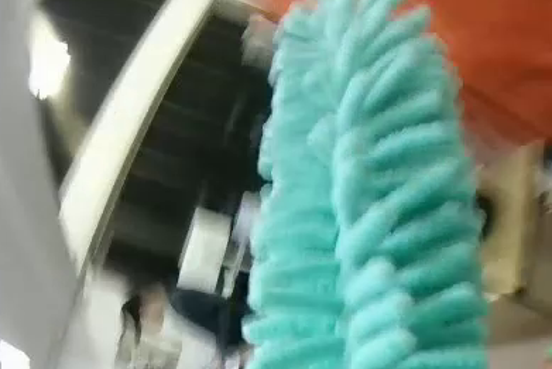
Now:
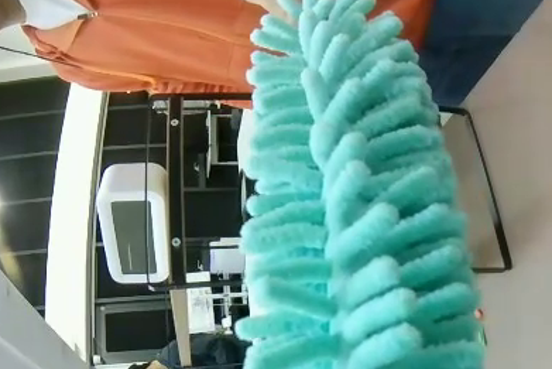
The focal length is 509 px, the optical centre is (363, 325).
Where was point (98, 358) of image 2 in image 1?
[90, 277]
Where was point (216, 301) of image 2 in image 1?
[224, 268]
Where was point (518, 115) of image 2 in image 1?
out of view
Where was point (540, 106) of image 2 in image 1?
out of view
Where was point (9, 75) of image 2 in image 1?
out of view
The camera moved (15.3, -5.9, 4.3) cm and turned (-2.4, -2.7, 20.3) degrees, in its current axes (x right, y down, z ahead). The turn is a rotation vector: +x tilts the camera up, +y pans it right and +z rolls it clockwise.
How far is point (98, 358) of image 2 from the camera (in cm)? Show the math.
Match in image 1: (90, 277)
Lens distortion: too large to triangulate
Depth by eye ≈ 525.9 cm
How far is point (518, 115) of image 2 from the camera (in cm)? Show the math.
Match in image 1: out of view, so can't triangulate
Depth by eye ≈ 48.3 cm
